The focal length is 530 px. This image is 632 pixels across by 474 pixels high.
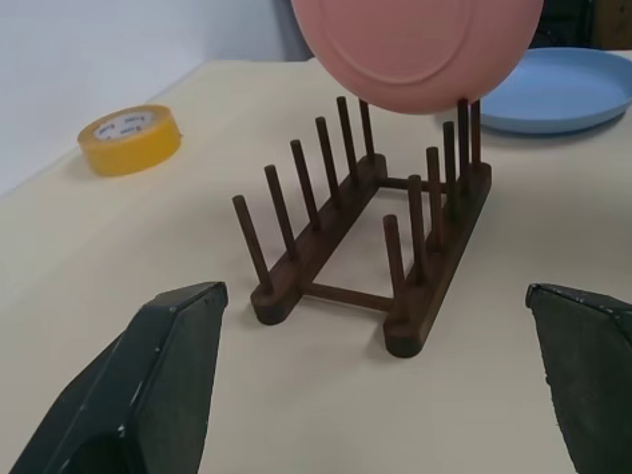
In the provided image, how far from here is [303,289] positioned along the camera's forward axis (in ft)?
1.18

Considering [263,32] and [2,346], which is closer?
[2,346]

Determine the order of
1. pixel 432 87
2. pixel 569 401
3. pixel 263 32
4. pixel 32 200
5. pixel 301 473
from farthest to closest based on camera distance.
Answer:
pixel 263 32
pixel 32 200
pixel 432 87
pixel 301 473
pixel 569 401

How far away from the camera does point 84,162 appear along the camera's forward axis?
0.63 m

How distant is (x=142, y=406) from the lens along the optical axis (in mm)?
63

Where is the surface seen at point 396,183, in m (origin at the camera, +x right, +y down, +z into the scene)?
(0.068, -0.045, 0.445)

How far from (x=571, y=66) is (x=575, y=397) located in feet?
1.97

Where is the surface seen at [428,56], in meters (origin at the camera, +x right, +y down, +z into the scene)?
(0.068, -0.108, 0.318)

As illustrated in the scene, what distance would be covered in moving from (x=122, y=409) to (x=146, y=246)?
0.41 metres

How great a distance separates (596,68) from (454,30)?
34.8cm

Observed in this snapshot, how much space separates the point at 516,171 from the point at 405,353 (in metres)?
0.22

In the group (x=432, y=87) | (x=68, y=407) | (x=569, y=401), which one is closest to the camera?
(x=68, y=407)

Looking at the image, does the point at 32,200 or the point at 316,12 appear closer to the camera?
the point at 316,12

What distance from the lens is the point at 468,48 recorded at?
306 mm

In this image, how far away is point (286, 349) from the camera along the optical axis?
0.33 meters

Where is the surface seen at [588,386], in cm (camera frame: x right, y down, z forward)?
(4.2, 2.3, 7.9)

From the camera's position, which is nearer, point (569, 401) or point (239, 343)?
point (569, 401)

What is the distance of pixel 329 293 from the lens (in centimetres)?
34.7

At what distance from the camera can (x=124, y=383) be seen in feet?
0.21

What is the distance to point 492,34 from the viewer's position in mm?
299

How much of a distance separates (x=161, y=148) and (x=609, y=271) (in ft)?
1.51

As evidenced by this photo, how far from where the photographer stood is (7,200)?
23.13 inches

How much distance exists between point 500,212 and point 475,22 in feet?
0.50
